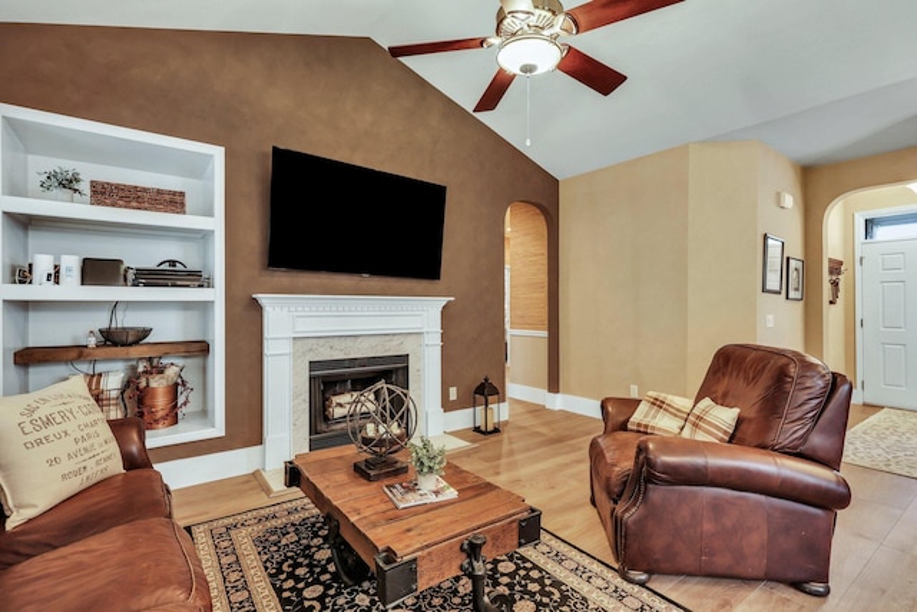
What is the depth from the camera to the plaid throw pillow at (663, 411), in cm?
260.4
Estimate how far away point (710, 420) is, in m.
2.275
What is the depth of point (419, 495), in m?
1.782
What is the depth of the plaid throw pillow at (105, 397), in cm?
279.3
